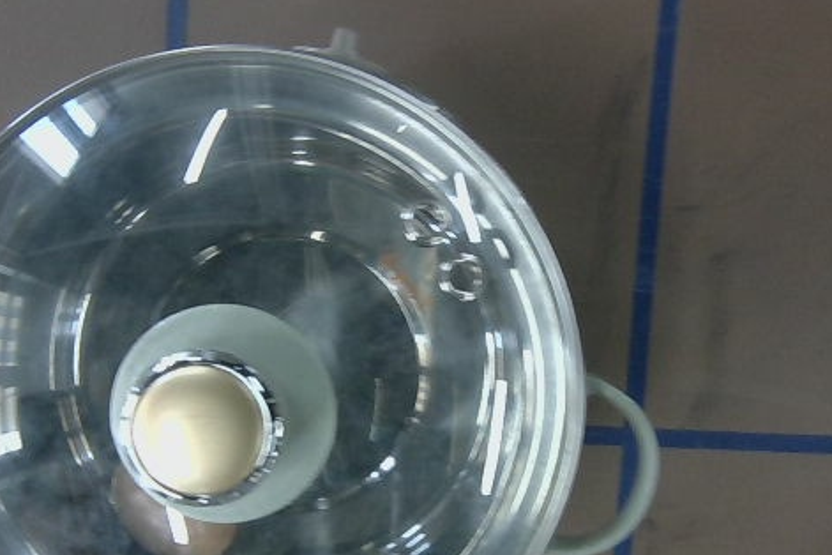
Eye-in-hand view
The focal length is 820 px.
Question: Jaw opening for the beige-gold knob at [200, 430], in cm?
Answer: around 3.5 centimeters

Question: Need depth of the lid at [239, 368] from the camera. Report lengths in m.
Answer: around 0.223 meters

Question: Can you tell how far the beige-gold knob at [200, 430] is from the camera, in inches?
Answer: around 8.5 inches

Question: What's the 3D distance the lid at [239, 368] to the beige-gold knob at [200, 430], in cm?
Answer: around 2.0 centimeters

